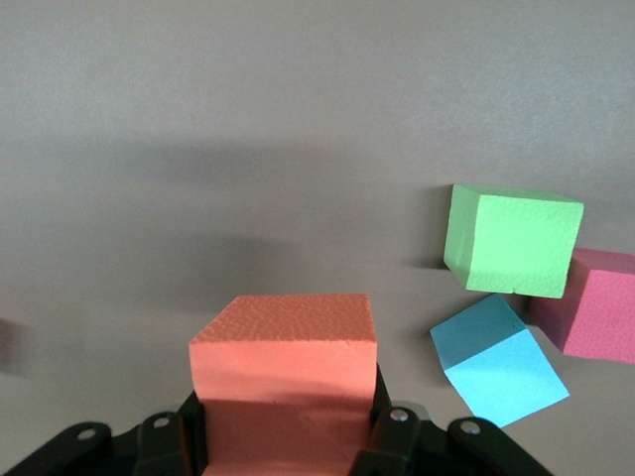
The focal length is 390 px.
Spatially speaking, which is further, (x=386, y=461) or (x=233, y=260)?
(x=233, y=260)

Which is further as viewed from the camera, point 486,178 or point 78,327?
point 78,327

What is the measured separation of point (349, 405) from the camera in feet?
0.393

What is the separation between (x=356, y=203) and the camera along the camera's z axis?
11.50 inches

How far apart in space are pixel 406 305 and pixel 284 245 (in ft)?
0.359

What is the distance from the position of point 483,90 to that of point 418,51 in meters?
0.052

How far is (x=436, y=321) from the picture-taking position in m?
0.310

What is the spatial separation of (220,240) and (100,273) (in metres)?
0.117

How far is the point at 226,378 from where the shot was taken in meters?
0.120

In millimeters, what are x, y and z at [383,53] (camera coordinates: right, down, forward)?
(44, -128, 263)

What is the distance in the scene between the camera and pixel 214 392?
0.122 metres

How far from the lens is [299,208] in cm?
29.8

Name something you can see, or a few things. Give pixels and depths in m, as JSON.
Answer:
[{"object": "pink block", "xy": [597, 304], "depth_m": 0.232}, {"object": "light blue block", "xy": [495, 360], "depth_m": 0.252}, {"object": "orange block", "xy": [283, 362], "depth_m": 0.118}, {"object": "green block", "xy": [510, 239], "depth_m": 0.228}]

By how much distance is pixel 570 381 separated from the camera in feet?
1.020

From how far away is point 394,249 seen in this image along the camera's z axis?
0.298m

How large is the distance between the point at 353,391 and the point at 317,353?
0.66 inches

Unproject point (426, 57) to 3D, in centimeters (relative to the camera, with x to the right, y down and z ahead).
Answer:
(7.2, -12.5, 26.0)

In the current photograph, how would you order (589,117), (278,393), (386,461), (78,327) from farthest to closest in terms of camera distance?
1. (78,327)
2. (589,117)
3. (278,393)
4. (386,461)
